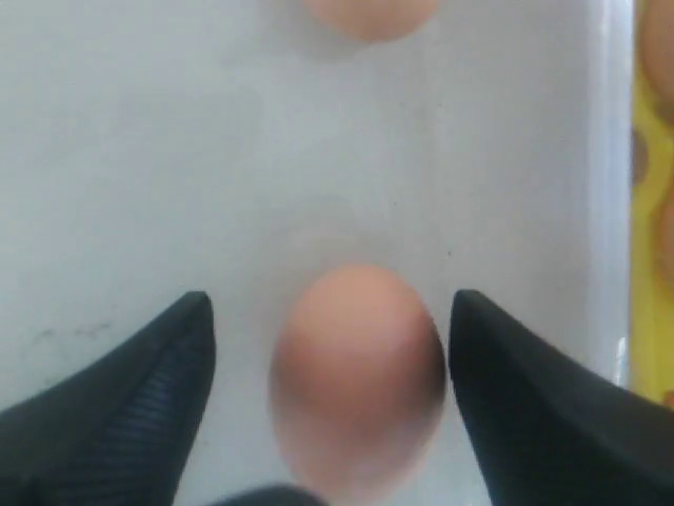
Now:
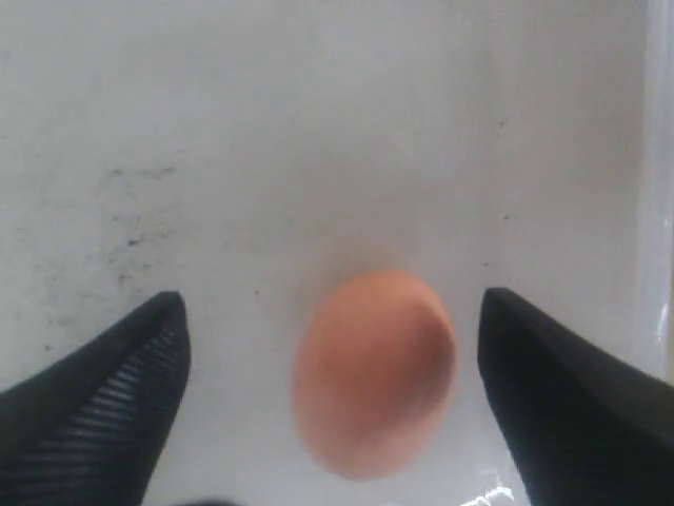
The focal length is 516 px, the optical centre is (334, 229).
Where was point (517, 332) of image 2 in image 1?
on the gripper
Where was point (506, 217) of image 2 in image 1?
hidden
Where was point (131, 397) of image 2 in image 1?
on the gripper
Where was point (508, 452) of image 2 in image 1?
on the gripper
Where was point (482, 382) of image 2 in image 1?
on the gripper
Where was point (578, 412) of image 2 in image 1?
on the gripper
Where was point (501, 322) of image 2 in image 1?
on the gripper
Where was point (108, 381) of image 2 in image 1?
on the gripper
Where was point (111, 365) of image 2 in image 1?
on the gripper
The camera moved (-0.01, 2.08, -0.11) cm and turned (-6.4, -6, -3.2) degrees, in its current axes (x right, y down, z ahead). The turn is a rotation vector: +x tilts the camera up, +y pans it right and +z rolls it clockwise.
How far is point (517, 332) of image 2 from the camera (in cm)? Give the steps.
In image 1: it moves with the camera, so can't triangulate
Depth ≈ 10.3 cm
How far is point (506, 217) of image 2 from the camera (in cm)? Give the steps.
In image 1: hidden, so can't triangulate
Depth ≈ 15.6 cm
